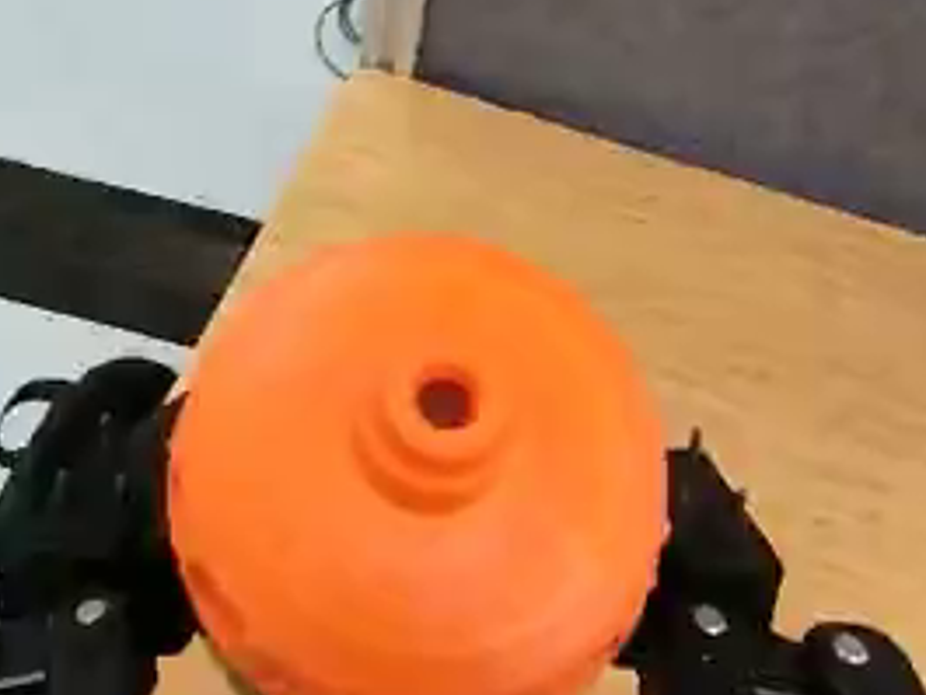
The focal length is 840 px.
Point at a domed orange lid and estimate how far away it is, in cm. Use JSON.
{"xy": [417, 441], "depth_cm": 10.2}
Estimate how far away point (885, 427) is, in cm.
51.7
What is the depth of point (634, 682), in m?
0.411
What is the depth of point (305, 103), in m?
1.634
